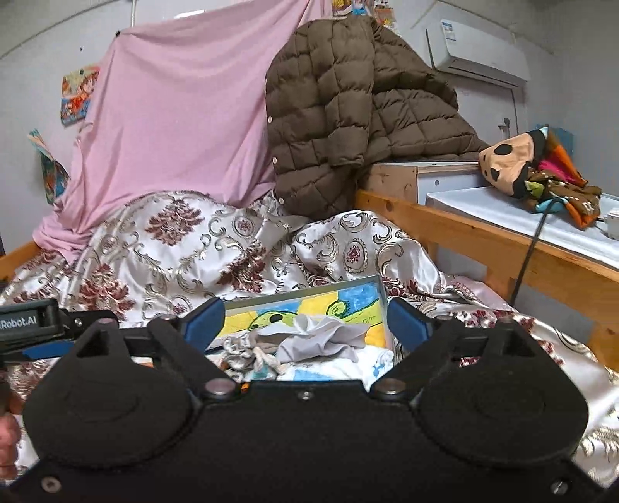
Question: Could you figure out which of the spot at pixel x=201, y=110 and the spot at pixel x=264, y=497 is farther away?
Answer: The spot at pixel x=201, y=110

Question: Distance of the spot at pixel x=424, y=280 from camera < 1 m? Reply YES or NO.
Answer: YES

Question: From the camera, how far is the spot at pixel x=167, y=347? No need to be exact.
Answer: Roughly 0.07 m

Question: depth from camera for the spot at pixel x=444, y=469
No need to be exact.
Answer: Roughly 0.04 m

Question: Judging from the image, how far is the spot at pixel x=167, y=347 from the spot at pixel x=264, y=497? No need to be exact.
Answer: Roughly 0.06 m

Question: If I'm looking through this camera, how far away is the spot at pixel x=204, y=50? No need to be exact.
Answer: Roughly 1.01 m

